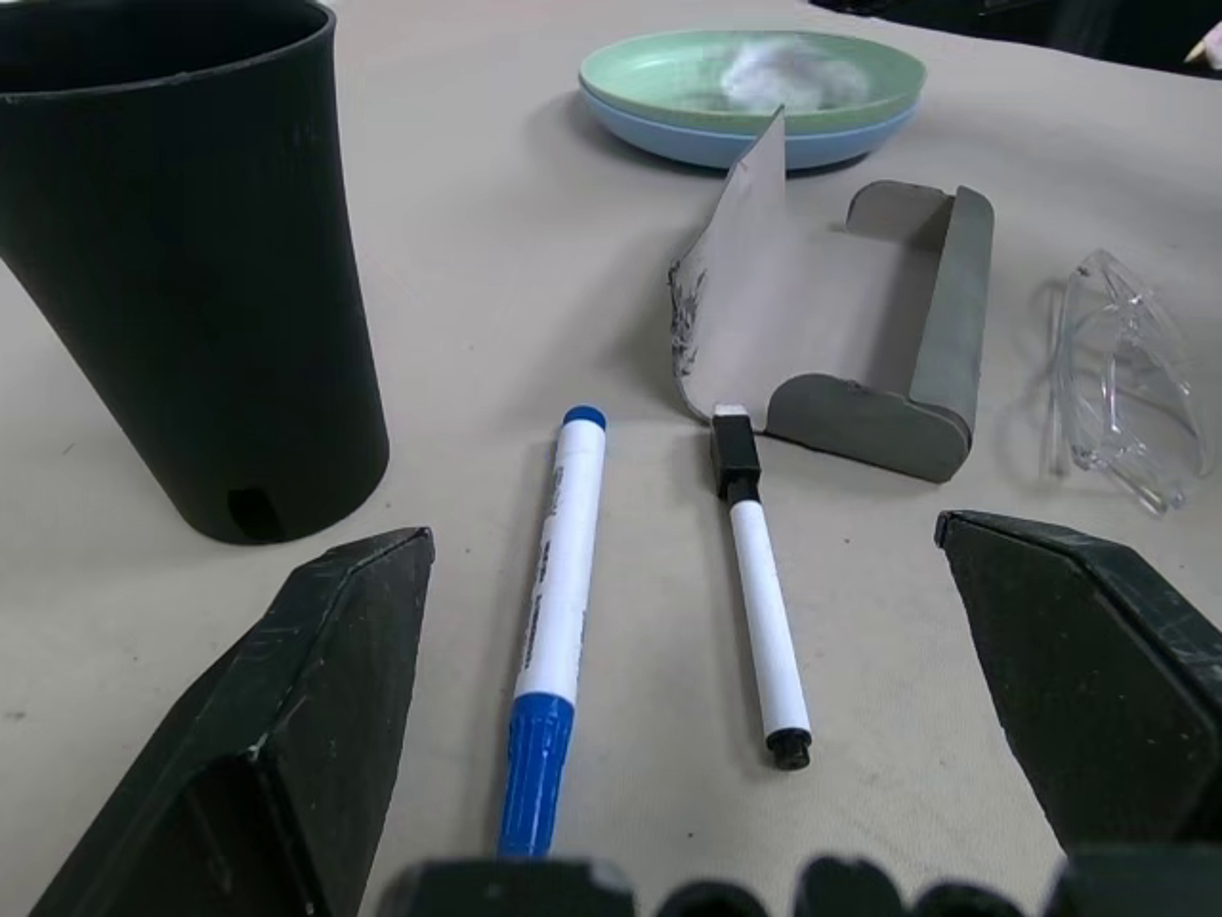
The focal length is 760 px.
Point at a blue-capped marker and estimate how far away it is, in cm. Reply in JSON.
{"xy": [545, 696], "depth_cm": 13.4}
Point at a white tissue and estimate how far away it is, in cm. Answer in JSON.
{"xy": [770, 75], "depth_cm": 41.6}
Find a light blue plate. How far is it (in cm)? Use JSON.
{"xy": [684, 144], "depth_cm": 32.8}
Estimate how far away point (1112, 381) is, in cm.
23.4
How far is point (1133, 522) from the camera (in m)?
0.193
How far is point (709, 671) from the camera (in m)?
0.154
